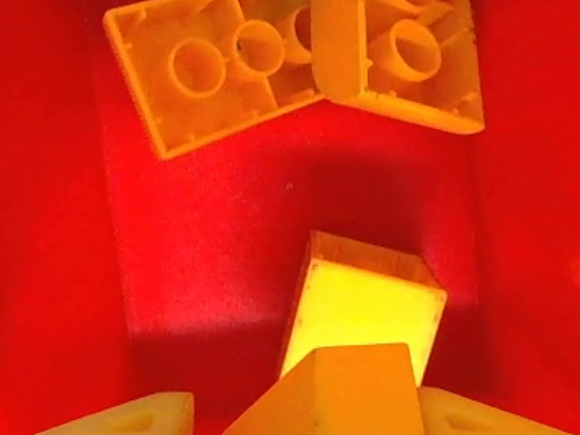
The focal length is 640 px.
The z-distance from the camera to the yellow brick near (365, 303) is 14.6 centimeters.
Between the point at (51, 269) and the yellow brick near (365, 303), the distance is 6.9 centimeters.
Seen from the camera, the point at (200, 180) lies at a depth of 17.2 centimeters.
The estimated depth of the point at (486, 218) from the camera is 16.2 centimeters.
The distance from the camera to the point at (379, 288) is 14.5 centimeters.
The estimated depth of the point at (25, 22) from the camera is 13.0 centimeters.
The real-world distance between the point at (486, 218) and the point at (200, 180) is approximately 7.5 centimeters.
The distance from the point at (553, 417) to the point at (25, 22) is 13.6 centimeters.
